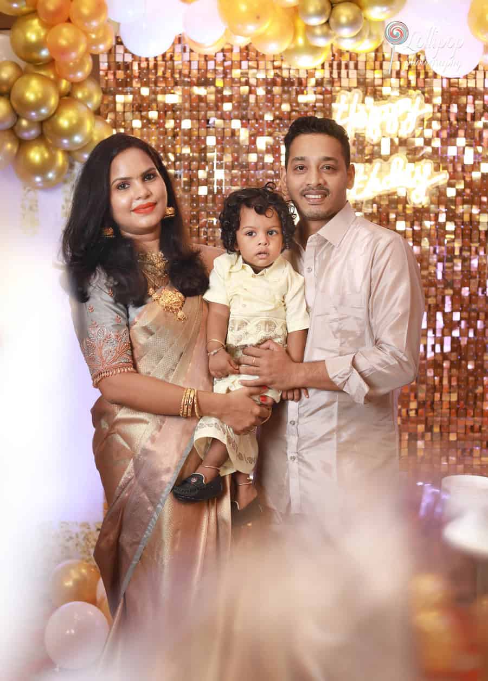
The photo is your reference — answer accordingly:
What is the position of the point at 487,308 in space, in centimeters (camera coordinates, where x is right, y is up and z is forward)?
(128, 17, 365)

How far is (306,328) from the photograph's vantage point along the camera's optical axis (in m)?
1.75

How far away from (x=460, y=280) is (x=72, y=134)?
2.07m

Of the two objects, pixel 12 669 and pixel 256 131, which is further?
pixel 256 131

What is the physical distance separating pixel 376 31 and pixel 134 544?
7.46 feet

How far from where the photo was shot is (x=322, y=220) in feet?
6.07

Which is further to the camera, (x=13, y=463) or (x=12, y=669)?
(x=13, y=463)

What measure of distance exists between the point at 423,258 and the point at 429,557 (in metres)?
3.07

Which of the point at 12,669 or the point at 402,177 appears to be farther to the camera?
the point at 402,177

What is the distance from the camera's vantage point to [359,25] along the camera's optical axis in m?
2.75

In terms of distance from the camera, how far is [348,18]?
272cm

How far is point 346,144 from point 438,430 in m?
2.21

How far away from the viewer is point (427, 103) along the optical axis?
3.56 meters

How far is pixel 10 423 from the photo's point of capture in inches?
122

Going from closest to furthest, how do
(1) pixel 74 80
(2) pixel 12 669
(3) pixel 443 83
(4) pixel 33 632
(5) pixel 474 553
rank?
(5) pixel 474 553 < (2) pixel 12 669 < (4) pixel 33 632 < (1) pixel 74 80 < (3) pixel 443 83

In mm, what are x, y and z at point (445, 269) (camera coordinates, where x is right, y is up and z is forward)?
(1053, 372, 3633)

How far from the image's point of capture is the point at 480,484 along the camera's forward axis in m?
0.79

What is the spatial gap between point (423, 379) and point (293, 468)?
2044 millimetres

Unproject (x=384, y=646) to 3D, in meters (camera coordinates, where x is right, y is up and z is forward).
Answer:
(0.12, -0.27, 0.61)

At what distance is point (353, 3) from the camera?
2.75 m

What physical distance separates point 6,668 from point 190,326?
0.92 metres

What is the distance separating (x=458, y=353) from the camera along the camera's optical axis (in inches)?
145

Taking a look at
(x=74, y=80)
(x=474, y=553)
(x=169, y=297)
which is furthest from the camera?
(x=74, y=80)
